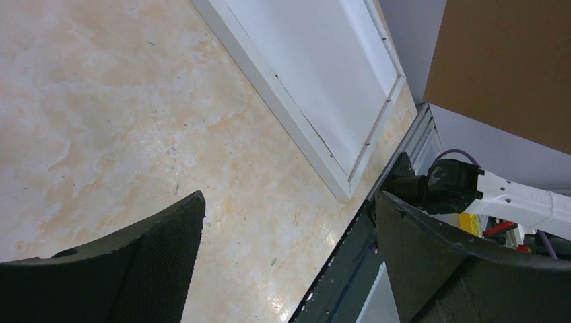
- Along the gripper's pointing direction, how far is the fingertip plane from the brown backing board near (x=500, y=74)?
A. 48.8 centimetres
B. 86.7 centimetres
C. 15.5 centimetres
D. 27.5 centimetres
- D
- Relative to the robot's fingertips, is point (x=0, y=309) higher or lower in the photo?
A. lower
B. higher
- A
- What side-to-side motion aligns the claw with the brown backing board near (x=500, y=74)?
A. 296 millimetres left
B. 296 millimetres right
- B
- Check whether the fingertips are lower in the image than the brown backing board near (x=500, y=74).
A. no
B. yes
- B
